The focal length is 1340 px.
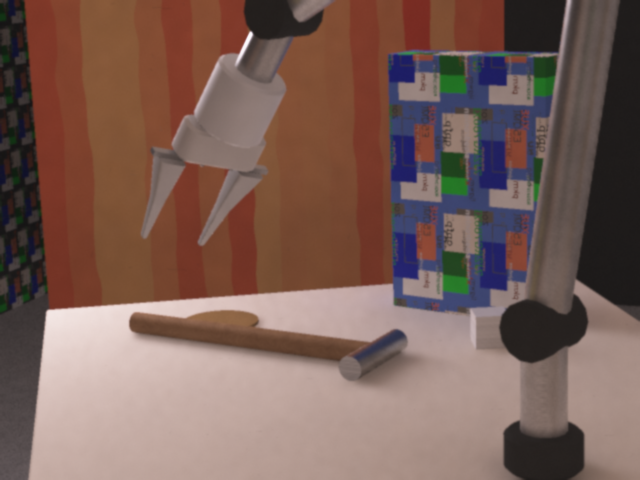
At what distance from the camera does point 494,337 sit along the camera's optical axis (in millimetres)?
1482

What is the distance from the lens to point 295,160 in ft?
6.668

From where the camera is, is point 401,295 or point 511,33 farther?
point 511,33

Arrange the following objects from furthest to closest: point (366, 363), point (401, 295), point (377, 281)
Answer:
point (377, 281)
point (401, 295)
point (366, 363)

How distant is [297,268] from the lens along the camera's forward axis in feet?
6.786

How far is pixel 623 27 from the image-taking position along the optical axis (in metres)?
4.672

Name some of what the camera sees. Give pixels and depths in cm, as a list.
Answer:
- box (465, 174): 158.0 cm
- cube (486, 327): 147.9 cm

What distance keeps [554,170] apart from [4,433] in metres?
3.004

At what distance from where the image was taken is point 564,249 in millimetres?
1077

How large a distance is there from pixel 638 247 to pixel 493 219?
11.096 ft

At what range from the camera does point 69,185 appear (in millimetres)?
1983

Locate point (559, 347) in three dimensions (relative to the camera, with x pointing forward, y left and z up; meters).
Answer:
(1.097, -0.197, -0.088)

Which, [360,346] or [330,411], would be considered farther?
[360,346]

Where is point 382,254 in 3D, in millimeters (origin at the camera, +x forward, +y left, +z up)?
(2087, -98, -23)

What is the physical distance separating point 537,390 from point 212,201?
99.2 cm

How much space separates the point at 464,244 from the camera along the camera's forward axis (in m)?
1.600

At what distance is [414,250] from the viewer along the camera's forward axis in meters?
1.641

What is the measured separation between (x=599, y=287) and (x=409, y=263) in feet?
11.096
